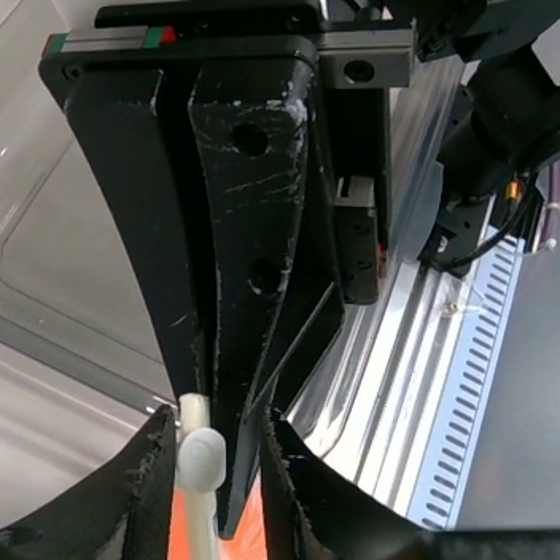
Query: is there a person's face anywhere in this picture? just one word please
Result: no
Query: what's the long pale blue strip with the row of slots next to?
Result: it's next to the shiny silver metal rails.
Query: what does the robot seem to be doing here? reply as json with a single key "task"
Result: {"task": "handling a white stick-like object with a rounded knob using the gripper"}
